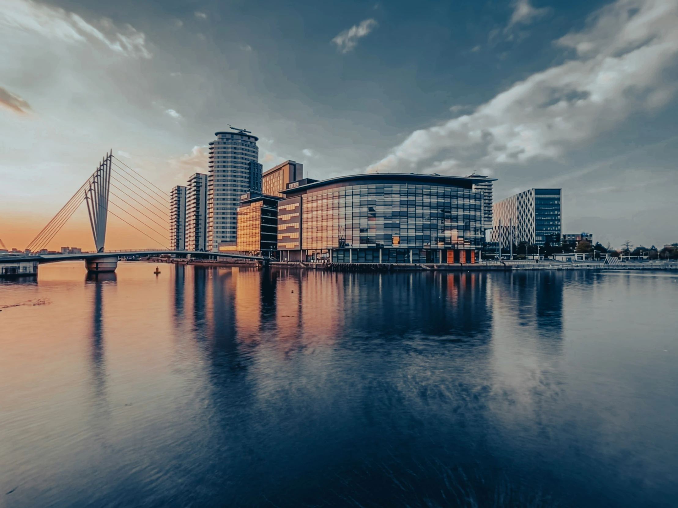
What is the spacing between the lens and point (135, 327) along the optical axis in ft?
96.4

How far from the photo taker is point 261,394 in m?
14.8

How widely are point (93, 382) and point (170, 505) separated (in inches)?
453

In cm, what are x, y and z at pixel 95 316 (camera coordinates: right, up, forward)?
(-2614, -673, 3534)

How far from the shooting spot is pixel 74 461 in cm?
1009

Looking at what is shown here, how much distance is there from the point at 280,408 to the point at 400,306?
29.3 metres

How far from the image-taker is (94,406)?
13750 mm

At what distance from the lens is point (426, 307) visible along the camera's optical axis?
40031mm

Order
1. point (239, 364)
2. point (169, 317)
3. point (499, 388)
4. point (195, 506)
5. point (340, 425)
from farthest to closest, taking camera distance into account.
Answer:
point (169, 317), point (239, 364), point (499, 388), point (340, 425), point (195, 506)

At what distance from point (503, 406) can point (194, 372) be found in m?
15.1

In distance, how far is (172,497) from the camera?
852 cm

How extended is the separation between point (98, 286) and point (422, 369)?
75895mm

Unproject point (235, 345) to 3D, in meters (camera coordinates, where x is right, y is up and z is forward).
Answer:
(-7.26, -6.40, 22.97)

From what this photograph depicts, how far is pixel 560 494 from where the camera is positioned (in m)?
8.73

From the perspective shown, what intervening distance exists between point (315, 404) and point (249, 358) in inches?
302

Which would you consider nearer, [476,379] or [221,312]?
[476,379]

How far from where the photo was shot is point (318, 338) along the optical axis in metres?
24.8

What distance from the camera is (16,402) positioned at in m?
14.2

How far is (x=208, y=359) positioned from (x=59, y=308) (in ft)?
109

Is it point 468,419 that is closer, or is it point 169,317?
point 468,419

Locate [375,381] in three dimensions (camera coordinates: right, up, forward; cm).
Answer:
(181, -632, 1636)

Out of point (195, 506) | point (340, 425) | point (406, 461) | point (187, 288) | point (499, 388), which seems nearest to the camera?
point (195, 506)
